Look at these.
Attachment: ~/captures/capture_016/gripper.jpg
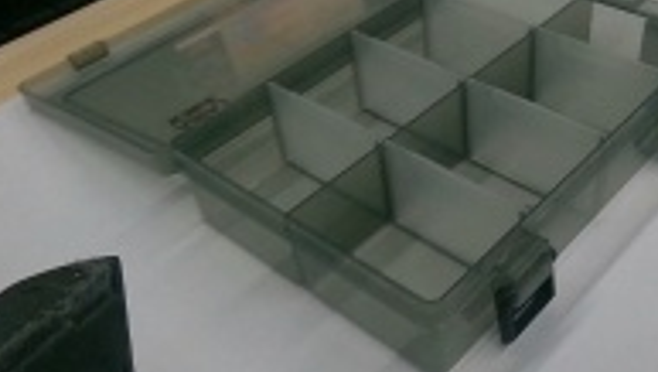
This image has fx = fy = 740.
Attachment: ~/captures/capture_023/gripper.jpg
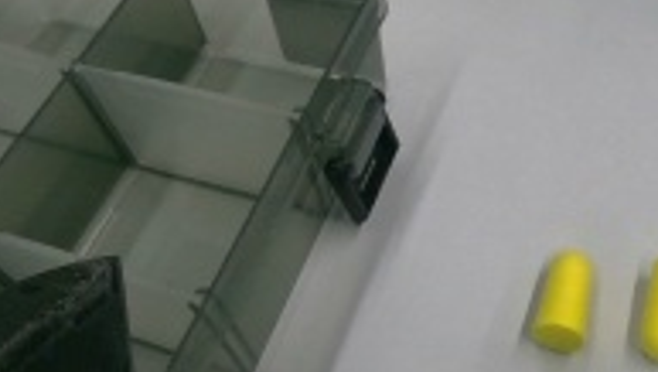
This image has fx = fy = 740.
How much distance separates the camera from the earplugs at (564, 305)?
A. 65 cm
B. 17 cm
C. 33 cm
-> B
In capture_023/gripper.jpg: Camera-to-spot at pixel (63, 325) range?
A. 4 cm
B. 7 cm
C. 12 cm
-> B
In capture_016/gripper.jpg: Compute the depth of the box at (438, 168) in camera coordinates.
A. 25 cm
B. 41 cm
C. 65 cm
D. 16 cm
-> A
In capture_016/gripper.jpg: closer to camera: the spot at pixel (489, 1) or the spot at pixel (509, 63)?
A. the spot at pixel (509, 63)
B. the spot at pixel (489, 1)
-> A
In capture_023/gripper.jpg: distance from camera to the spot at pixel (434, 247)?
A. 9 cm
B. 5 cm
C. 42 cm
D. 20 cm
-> D
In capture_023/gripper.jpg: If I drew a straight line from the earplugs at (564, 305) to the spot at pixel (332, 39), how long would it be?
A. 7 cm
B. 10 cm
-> B
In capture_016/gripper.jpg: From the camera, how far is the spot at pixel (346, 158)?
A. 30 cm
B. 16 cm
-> A
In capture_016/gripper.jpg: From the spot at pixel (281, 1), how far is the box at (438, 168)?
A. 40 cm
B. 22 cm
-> B
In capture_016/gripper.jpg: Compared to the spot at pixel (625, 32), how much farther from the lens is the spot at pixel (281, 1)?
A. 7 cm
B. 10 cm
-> B
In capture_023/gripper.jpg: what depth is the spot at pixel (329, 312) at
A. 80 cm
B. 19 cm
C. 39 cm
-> B
